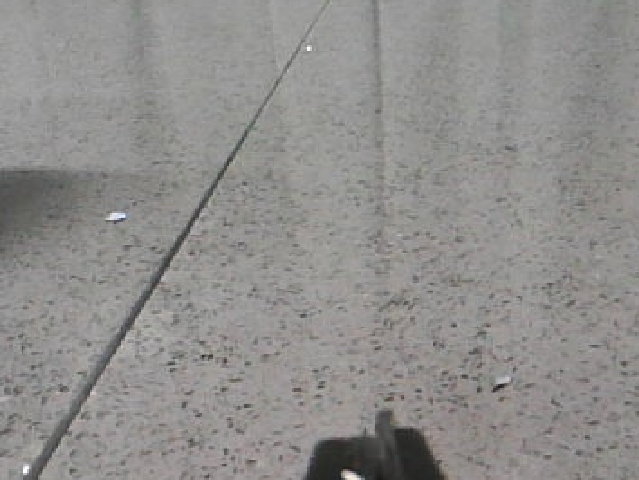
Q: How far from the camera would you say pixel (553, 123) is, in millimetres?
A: Looks like 413 millimetres.
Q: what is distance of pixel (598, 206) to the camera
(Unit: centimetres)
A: It's roughly 33.6 centimetres from the lens.
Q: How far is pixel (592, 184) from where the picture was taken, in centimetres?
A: Looks like 35.2 centimetres.
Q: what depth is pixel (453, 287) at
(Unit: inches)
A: Maybe 11.5 inches.
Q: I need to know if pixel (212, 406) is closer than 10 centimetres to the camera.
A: No
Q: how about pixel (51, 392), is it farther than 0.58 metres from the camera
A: No
